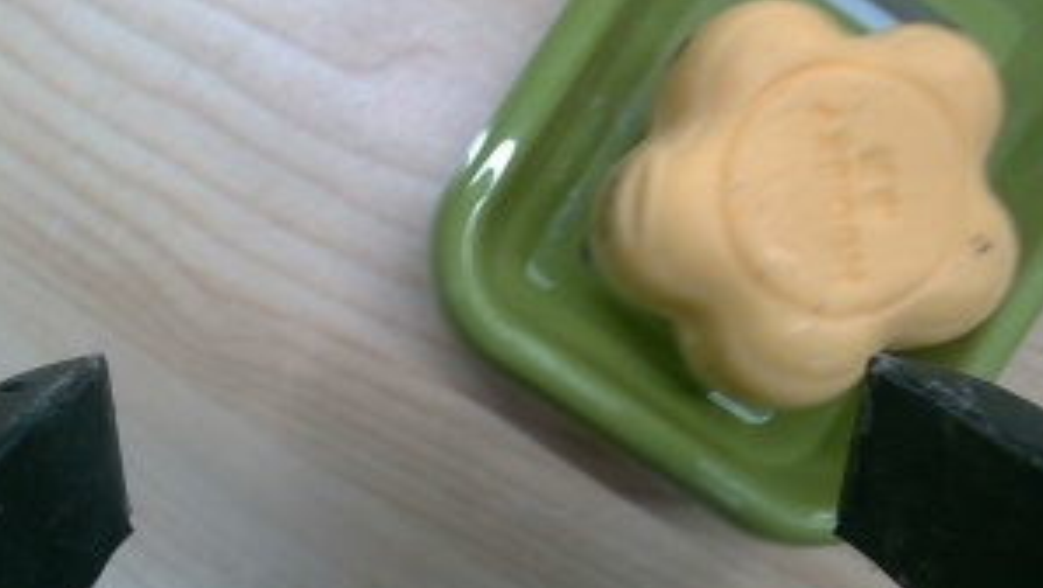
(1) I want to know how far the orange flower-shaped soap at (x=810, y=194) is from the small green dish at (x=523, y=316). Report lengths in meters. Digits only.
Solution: 0.05
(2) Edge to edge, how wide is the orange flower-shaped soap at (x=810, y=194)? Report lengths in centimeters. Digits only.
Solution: 6
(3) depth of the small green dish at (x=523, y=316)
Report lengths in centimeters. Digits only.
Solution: 12
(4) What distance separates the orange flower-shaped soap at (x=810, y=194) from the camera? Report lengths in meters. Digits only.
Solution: 0.11
